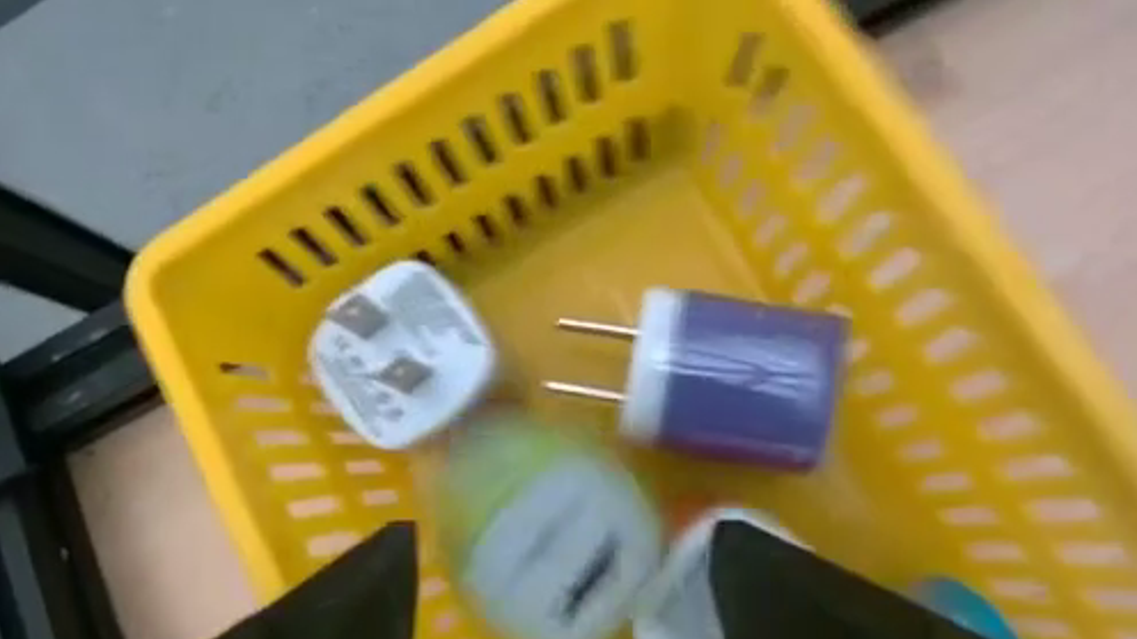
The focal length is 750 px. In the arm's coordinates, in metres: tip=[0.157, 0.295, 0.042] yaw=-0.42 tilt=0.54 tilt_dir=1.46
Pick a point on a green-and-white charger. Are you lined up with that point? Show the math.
Green-and-white charger: pixel (551, 546)
Going straight down, the gripper lands at: (562, 545)
Error right in the picture ~ -0.002 m
Error up in the picture ~ 0.000 m
Picture right, in the arm's axes = (cos(yaw), sin(yaw)) = (cos(-0.42), sin(-0.42)) = (0.913, -0.408)
Picture up, in the arm's axes = (-sin(yaw), cos(yaw)) = (0.408, 0.913)
Move = error right * picture right + error up * picture up = -0.002 * (0.913, -0.408) + 0.000 * (0.408, 0.913) = (-0.002, 0.001) m
New position = tip + move = (0.157, 0.295) + (-0.002, 0.001) = (0.155, 0.296) m
Length of the move = sqrt((-0.002)**2 + 0.001**2) = 0.002 m
Lined up (within 0.02 m)? 0.002 < 0.02, so yes
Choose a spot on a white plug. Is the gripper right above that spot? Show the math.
White plug: pixel (402, 358)
Going straight down, the gripper lands at: (562, 545)
Error right in the picture ~ -0.026 m
Error up in the picture ~ 0.030 m
Picture right, in the arm's axes = (cos(yaw), sin(yaw)) = (cos(-0.42), sin(-0.42)) = (0.913, -0.408)
Picture up, in the arm's axes = (-sin(yaw), cos(yaw)) = (0.408, 0.913)
Move = error right * picture right + error up * picture up = -0.026 * (0.913, -0.408) + 0.030 * (0.408, 0.913) = (-0.011, 0.038) m
New position = tip + move = (0.157, 0.295) + (-0.011, 0.038) = (0.146, 0.333) m
Length of the move = sqrt((-0.011)**2 + 0.038**2) = 0.040 m
Lined up (within 0.02 m)? 0.040 >= 0.02, so no
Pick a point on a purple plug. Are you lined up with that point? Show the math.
Purple plug: pixel (739, 376)
Going straight down, the gripper lands at: (562, 545)
Error right in the picture ~ 0.028 m
Error up in the picture ~ 0.026 m
Picture right, in the arm's axes = (cos(yaw), sin(yaw)) = (cos(-0.42), sin(-0.42)) = (0.913, -0.408)
Picture up, in the arm's axes = (-sin(yaw), cos(yaw)) = (0.408, 0.913)
Move = error right * picture right + error up * picture up = 0.028 * (0.913, -0.408) + 0.026 * (0.408, 0.913) = (0.036, 0.012) m
New position = tip + move = (0.157, 0.295) + (0.036, 0.012) = (0.193, 0.307) m
Length of the move = sqrt(0.036**2 + 0.012**2) = 0.038 m
Lined up (within 0.02 m)? 0.038 >= 0.02, so no
